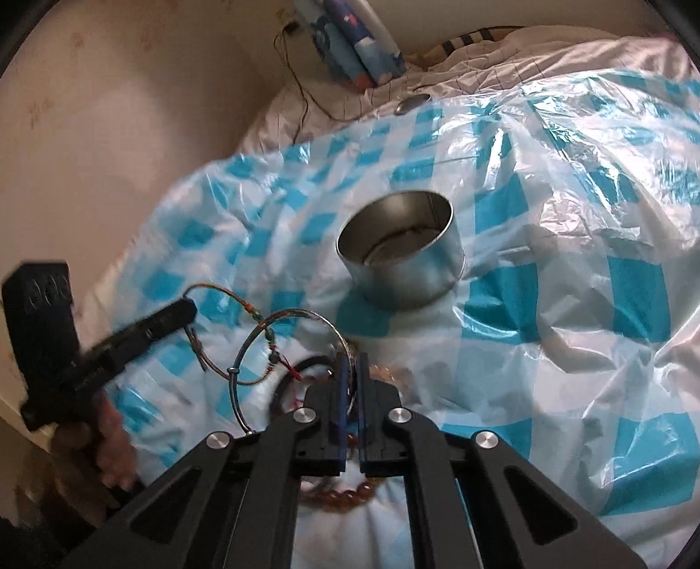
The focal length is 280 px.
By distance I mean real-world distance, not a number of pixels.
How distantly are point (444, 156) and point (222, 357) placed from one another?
376mm

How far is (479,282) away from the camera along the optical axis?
0.613ft

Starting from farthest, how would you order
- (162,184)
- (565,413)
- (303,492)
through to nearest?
(162,184) → (303,492) → (565,413)

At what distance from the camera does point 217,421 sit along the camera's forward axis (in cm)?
21.2

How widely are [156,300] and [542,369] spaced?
494 millimetres

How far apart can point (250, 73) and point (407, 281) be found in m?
1.268

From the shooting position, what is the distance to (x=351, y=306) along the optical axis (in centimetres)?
24.2

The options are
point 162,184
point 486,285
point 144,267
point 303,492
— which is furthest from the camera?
point 162,184

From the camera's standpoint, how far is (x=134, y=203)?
634 millimetres

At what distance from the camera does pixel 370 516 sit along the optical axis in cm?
11.4

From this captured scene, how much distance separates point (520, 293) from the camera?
15.6 cm

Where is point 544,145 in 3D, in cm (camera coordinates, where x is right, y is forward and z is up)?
(21.4, 22.1, 15.6)

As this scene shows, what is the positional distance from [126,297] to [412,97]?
75.5cm

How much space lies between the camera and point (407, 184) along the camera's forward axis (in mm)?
323

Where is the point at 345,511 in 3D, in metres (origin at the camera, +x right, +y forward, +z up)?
(-0.003, 0.123, -0.133)

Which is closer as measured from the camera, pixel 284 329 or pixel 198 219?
pixel 284 329

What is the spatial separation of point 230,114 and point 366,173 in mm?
828

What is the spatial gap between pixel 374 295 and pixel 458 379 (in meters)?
0.093

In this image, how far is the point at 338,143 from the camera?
1.931 ft

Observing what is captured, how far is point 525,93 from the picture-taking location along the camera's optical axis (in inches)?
13.04

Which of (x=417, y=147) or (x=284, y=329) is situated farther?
(x=417, y=147)

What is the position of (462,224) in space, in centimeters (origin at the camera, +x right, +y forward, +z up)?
(10.5, 24.2, 5.8)

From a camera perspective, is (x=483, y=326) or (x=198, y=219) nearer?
(x=483, y=326)
